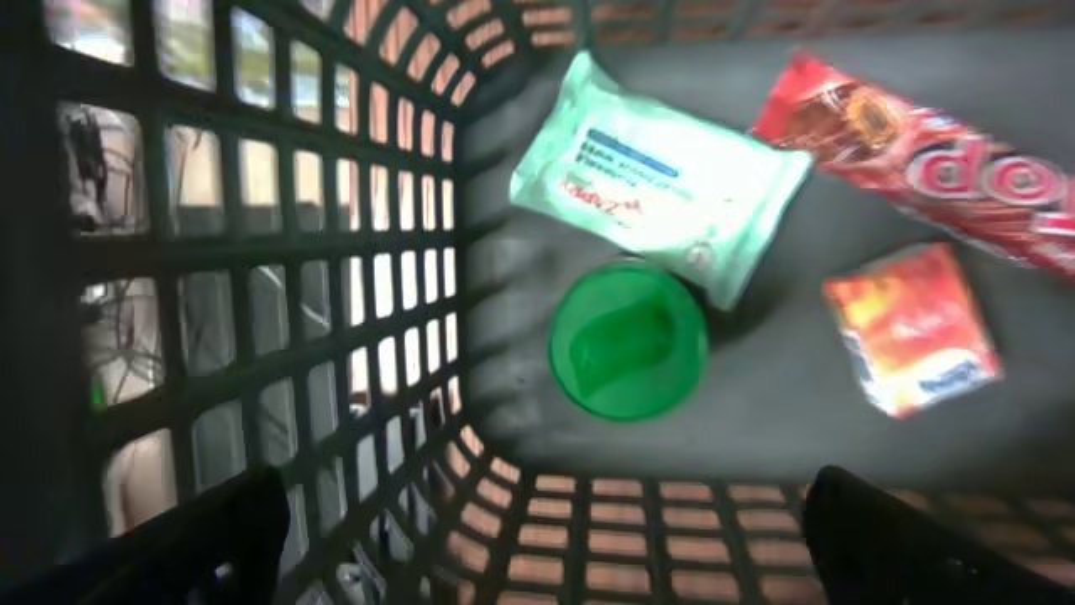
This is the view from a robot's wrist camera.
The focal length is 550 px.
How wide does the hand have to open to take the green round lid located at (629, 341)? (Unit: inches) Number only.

2.5

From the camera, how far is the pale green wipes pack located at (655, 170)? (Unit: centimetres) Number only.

26.6

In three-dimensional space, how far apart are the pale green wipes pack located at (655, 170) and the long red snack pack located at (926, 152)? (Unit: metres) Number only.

0.130

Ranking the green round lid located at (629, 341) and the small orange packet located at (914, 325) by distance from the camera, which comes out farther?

small orange packet

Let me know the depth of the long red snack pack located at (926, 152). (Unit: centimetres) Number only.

26.0

